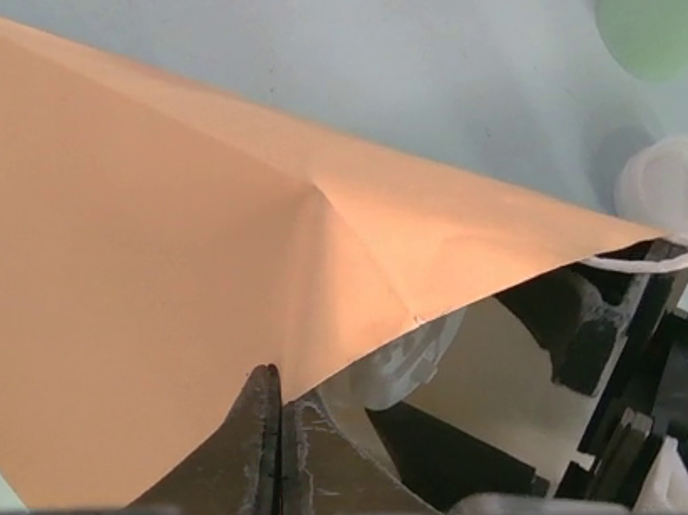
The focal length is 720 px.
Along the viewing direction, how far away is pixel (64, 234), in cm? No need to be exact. It's about 19cm away.
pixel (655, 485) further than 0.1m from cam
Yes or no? yes
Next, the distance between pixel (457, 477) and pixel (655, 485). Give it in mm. Roughly 107mm.
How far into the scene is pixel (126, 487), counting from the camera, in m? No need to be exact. Around 0.17m.
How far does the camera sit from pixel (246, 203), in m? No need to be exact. The camera is 0.15m from pixel (246, 203).
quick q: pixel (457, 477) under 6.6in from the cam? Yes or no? no
